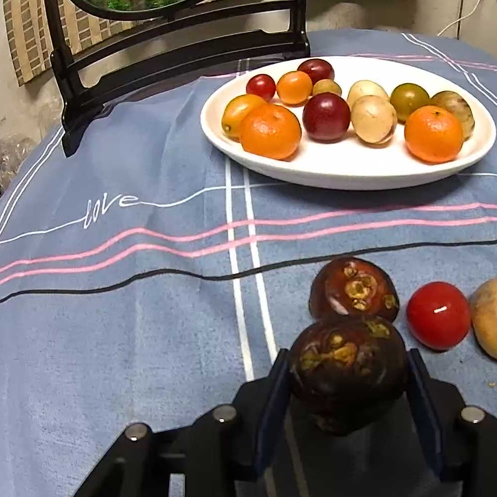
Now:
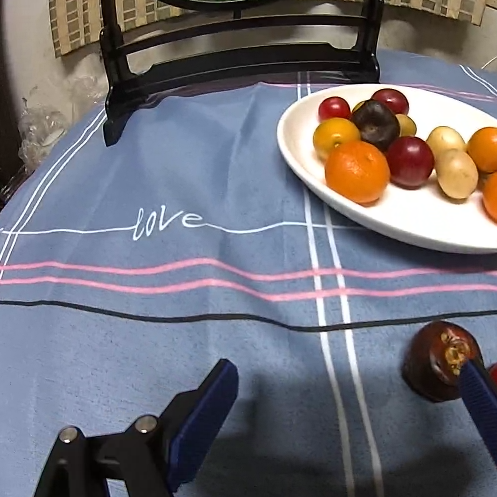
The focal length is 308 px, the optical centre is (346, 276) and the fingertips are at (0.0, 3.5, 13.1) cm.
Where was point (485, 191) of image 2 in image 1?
[406, 132]
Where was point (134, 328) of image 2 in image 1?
[82, 301]
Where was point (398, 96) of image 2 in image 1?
[323, 64]
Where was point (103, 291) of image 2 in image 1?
[59, 275]
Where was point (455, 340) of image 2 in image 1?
[361, 273]
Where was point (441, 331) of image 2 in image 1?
[344, 266]
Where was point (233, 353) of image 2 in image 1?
[153, 306]
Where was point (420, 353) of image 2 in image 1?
[321, 289]
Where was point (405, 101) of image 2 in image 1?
[329, 67]
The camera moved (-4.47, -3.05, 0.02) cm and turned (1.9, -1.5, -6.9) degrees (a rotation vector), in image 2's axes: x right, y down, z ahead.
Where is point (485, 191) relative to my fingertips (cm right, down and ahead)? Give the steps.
Same point in image 1: (406, 132)
Lens distortion: too large to triangulate
Depth ~ 21.2 cm
Right of the camera ~ 10.6 cm
Down from the camera ~ -6.5 cm
From the fingertips = (right, down, depth) - fingertips = (10.6, -6.5, 21.2) - (0.0, 3.5, 13.1) = (10.6, -10.0, 8.1) cm
Is that point where the fingertips would close? no
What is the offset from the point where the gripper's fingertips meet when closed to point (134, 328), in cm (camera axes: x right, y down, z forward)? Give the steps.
Same point in image 1: (82, 301)
Lens distortion: too large to triangulate
Depth ~ 14.5 cm
Right of the camera ~ -12.2 cm
Down from the camera ~ 3.0 cm
From the fingertips = (right, down, depth) - fingertips = (-12.2, 3.0, 14.5) - (0.0, 3.5, 13.1) = (-12.2, -0.5, 1.4) cm
Is that point where the fingertips would close? no
